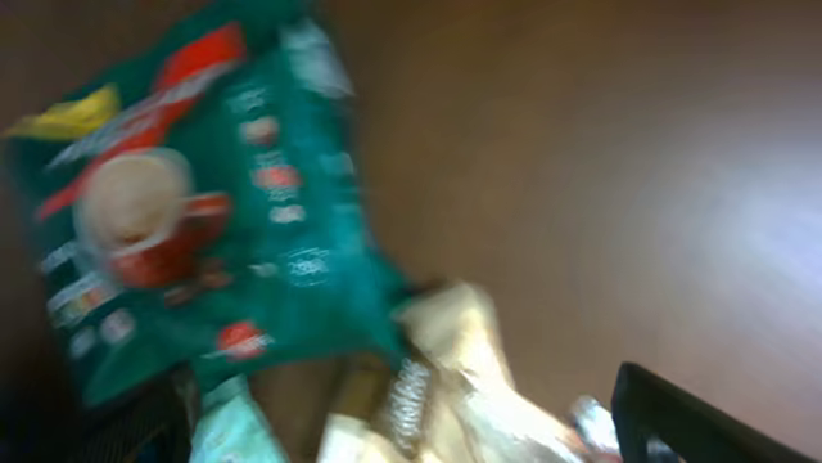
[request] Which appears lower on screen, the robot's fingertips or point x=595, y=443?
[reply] point x=595, y=443
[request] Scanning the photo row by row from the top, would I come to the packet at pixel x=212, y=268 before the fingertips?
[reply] yes
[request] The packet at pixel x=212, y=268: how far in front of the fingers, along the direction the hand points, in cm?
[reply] 10.6 centimetres
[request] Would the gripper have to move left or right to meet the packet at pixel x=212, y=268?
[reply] left
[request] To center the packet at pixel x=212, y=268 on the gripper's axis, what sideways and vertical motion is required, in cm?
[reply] 9.7 centimetres left and 3.1 centimetres down
